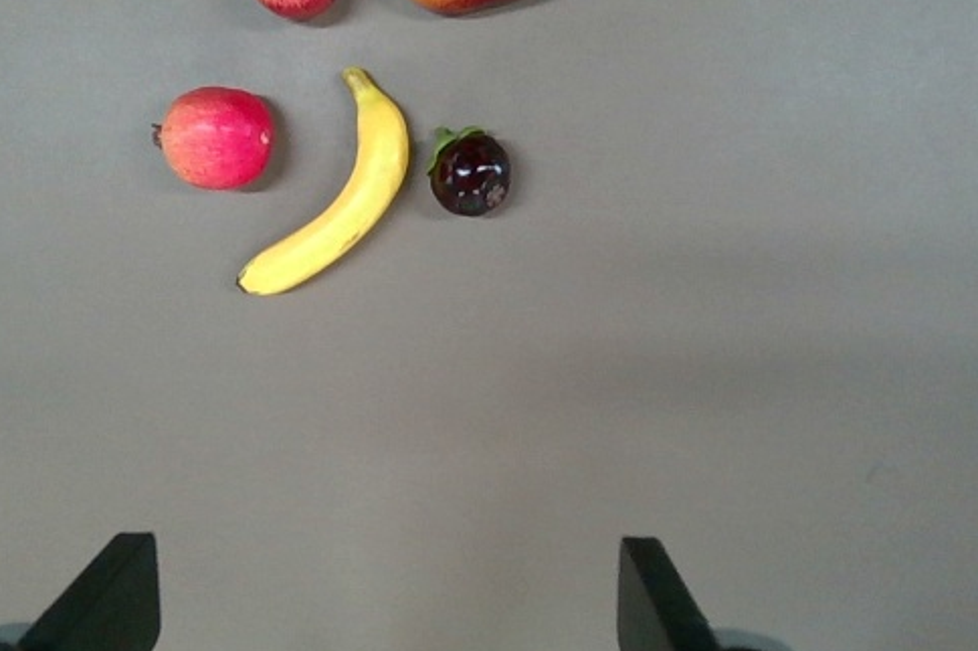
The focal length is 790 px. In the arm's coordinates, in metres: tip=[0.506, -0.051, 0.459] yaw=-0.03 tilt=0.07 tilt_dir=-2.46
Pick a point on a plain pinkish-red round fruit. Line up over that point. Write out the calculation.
Plain pinkish-red round fruit: at (213, 136)
Going straight down, the gripper lands at: (454, 282)
Offset right in the picture ≈ -0.165 m
Offset up in the picture ≈ 0.116 m
Picture right, in the arm's axes = (cos(yaw), sin(yaw)) = (cos(-0.03), sin(-0.03)) = (1.000, -0.030)
Picture up, in the arm's axes = (-sin(yaw), cos(yaw)) = (0.030, 1.000)
Move = offset right × picture right + offset up × picture up = -0.165 × (1.000, -0.030) + 0.116 × (0.030, 1.000) = (-0.162, 0.121) m
New position = tip + move = (0.506, -0.051) + (-0.162, 0.121) = (0.344, 0.070) m
Length of the move = √((-0.162)² + 0.121²) = 0.202 m
Lined up before the move (within 0.02 m)? 0.202 ≥ 0.02, so no
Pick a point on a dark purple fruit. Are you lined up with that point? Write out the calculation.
Dark purple fruit: at (467, 170)
Going straight down, the gripper lands at: (454, 282)
Offset right in the picture ≈ 0.013 m
Offset up in the picture ≈ 0.087 m
Picture right, in the arm's axes = (cos(yaw), sin(yaw)) = (cos(-0.03), sin(-0.03)) = (1.000, -0.030)
Picture up, in the arm's axes = (-sin(yaw), cos(yaw)) = (0.030, 1.000)
Move = offset right × picture right + offset up × picture up = 0.013 × (1.000, -0.030) + 0.087 × (0.030, 1.000) = (0.016, 0.087) m
New position = tip + move = (0.506, -0.051) + (0.016, 0.087) = (0.522, 0.036) m
Length of the move = √(0.016² + 0.087²) = 0.088 m
Lined up (within 0.02 m)? 0.088 ≥ 0.02, so no
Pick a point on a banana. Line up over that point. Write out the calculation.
Banana: at (298, 257)
Going straight down, the gripper lands at: (454, 282)
Offset right in the picture ≈ -0.116 m
Offset up in the picture ≈ 0.026 m
Picture right, in the arm's axes = (cos(yaw), sin(yaw)) = (cos(-0.03), sin(-0.03)) = (1.000, -0.030)
Picture up, in the arm's axes = (-sin(yaw), cos(yaw)) = (0.030, 1.000)
Move = offset right × picture right + offset up × picture up = -0.116 × (1.000, -0.030) + 0.026 × (0.030, 1.000) = (-0.115, 0.029) m
New position = tip + move = (0.506, -0.051) + (-0.115, 0.029) = (0.391, -0.022) m
Length of the move = √((-0.115)² + 0.029²) = 0.119 m
Lined up before the move (within 0.02 m)? 0.119 ≥ 0.02, so no
